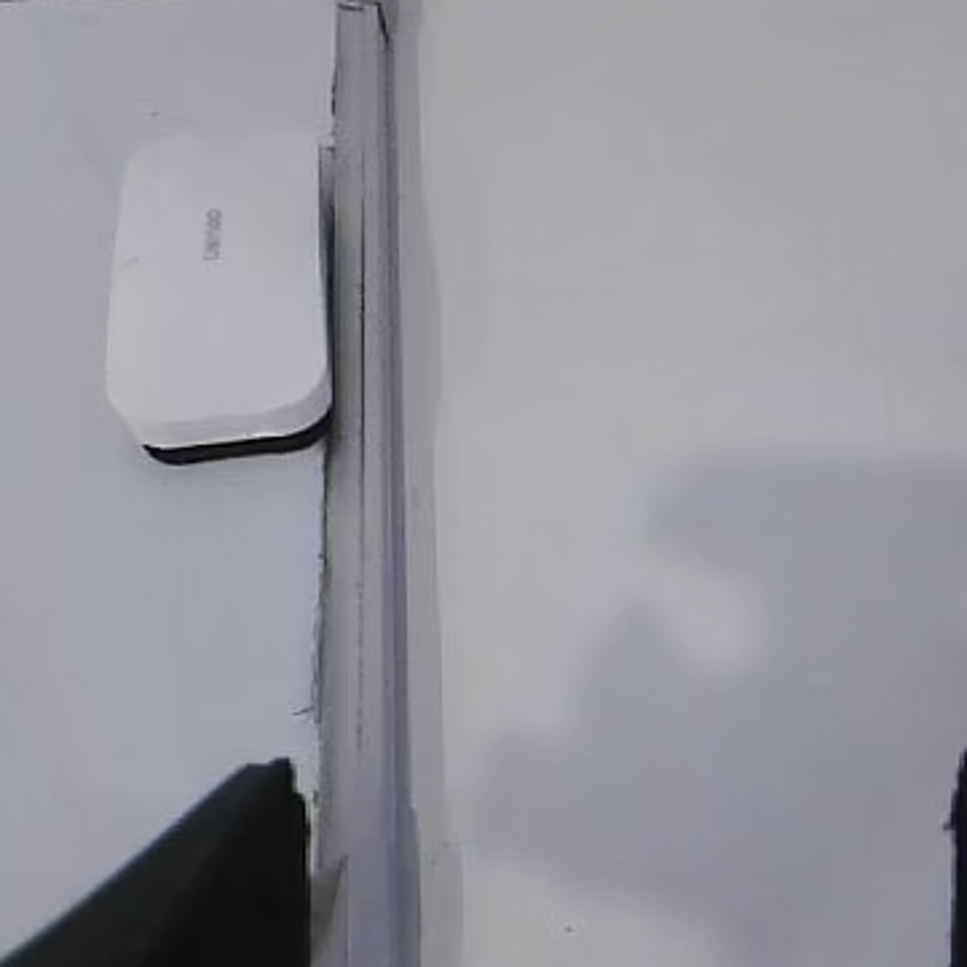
**Report the distance the white rounded-rectangular plastic eraser lies ahead of the fingertips along the gripper's heading. In millimetres, please. Number only.**
300

**You're trying to reach the white rounded-rectangular plastic eraser. Move left or right?**
left

